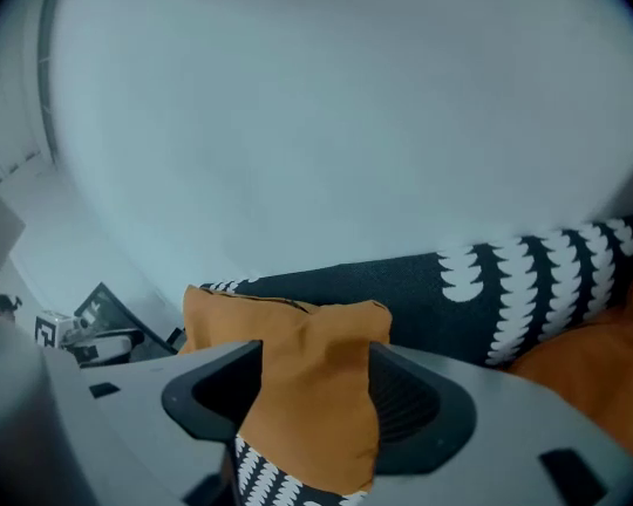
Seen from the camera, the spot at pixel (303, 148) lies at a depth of 19 centimeters.
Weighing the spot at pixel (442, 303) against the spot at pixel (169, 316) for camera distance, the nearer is the spot at pixel (442, 303).
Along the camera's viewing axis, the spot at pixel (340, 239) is 25 centimeters out.
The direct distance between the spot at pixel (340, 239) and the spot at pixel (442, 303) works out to 16 centimeters.
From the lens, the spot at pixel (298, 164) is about 20 centimeters away.
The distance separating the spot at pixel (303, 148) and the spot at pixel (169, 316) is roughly 249 centimeters.
